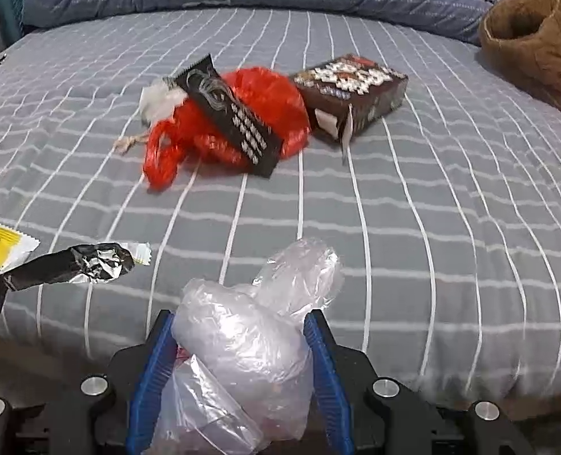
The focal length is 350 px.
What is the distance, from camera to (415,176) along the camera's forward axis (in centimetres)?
31.9

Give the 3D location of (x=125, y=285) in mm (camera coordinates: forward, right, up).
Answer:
(227, -108, -41)

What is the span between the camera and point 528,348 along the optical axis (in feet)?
0.714

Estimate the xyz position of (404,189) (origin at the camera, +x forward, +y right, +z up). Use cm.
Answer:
(30.4, 11.3, 3.5)

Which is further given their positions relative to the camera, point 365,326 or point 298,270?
point 365,326

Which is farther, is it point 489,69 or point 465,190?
point 489,69

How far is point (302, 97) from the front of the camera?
0.341 m

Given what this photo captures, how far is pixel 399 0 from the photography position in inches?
30.39

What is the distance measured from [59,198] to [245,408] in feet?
0.903

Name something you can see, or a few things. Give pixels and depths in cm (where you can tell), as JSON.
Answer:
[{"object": "clear plastic bag", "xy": [247, 359]}, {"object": "bed", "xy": [407, 216], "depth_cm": 27.4}]

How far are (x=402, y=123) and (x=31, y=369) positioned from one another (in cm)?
63.8

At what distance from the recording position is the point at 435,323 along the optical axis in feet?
0.729

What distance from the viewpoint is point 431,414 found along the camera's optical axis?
6.9 centimetres

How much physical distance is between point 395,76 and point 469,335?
31.2cm

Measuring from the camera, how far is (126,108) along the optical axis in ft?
1.294

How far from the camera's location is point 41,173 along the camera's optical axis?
0.972 feet

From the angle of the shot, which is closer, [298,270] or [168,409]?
[168,409]
